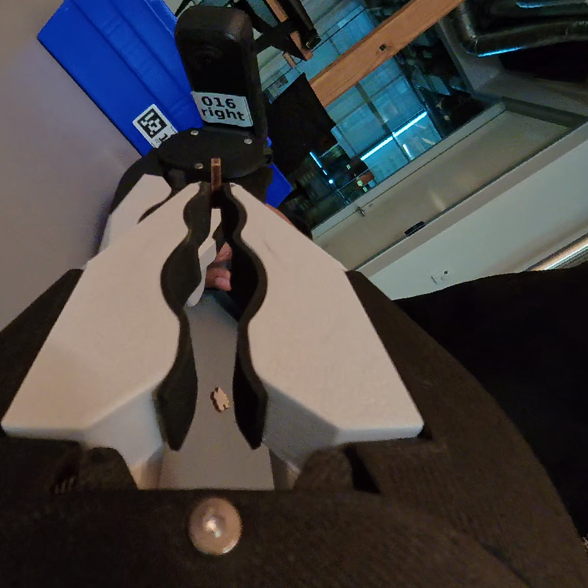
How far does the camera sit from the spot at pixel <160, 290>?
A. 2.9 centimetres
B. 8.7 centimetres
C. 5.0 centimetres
B.
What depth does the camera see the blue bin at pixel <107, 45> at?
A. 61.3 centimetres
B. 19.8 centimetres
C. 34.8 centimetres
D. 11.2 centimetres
C.
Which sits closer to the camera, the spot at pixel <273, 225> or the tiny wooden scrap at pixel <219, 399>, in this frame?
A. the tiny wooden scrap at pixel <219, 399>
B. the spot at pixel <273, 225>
B.
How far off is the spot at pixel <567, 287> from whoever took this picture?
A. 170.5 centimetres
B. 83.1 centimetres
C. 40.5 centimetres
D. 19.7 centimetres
C.
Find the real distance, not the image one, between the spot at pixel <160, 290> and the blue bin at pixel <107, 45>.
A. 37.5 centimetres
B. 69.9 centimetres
A.
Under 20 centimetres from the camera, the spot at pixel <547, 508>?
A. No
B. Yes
B.
